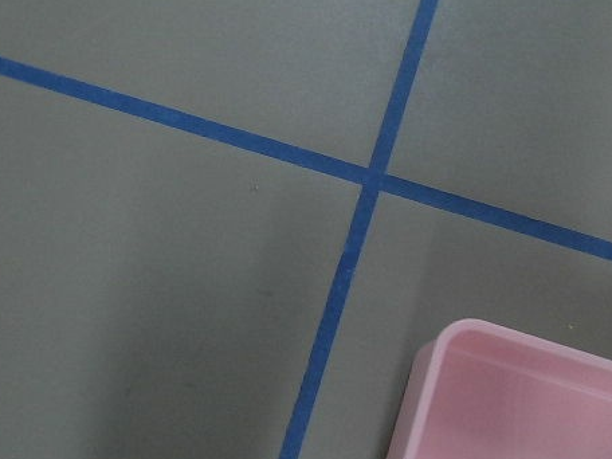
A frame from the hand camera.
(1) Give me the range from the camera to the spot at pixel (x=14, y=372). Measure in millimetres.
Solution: 339
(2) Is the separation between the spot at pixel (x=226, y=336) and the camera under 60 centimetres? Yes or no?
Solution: yes
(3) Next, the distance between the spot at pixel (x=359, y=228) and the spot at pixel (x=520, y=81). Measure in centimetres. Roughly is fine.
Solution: 13
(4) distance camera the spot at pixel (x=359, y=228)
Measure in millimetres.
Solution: 345
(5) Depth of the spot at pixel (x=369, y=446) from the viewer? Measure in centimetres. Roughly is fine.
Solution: 33
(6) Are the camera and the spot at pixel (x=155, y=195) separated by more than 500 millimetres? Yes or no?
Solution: no
